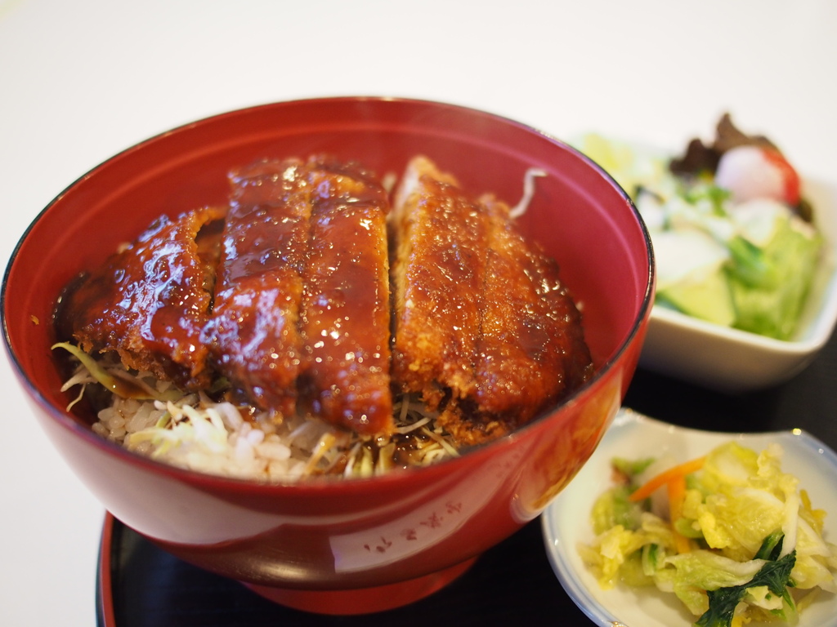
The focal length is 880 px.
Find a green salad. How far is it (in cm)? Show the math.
Location: (722, 229)
Edge pixels: (597, 135), (800, 312)
Size in pixels = √((800 − 597)² + (312 − 135)²) = 269 px
Actual size ≈ 9.2 cm
Depth = focal length × actual size / size in pixels = 880 × 9.2 / 269 = 30.1 cm
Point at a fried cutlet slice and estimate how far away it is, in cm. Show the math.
Location: (347, 300)
Edge pixels: (342, 165), (350, 428)
Size in pixels = √((350 − 342)² + (428 − 165)²) = 263 px
Actual size ≈ 5.2 cm
Depth = focal length × actual size / size in pixels = 880 × 5.2 / 263 = 17.4 cm
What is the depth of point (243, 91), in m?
0.401
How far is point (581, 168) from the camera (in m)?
0.214
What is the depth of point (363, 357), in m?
0.168
